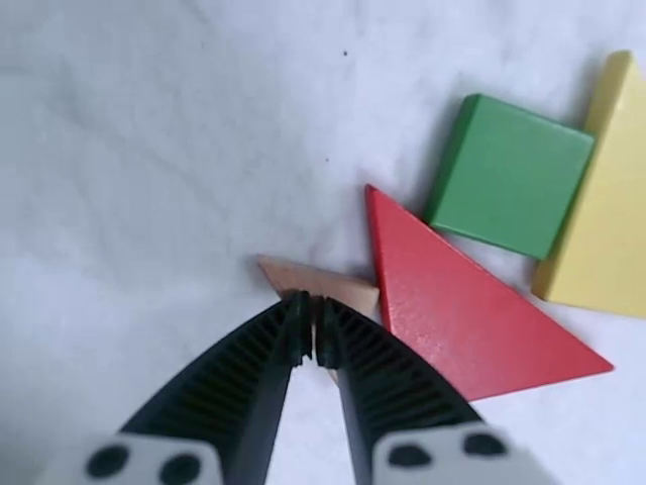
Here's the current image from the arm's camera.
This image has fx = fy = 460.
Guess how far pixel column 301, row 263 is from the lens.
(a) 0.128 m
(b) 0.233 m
(a)
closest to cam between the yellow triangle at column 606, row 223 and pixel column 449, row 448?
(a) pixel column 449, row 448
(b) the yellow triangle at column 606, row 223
(a)
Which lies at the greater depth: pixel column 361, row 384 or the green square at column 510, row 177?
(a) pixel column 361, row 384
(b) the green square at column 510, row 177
(b)
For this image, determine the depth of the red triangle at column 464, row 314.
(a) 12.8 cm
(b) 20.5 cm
(a)
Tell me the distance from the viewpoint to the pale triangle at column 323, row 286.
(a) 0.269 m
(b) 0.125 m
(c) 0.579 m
(b)
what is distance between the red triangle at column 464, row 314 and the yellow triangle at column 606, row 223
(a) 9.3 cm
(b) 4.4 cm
(b)
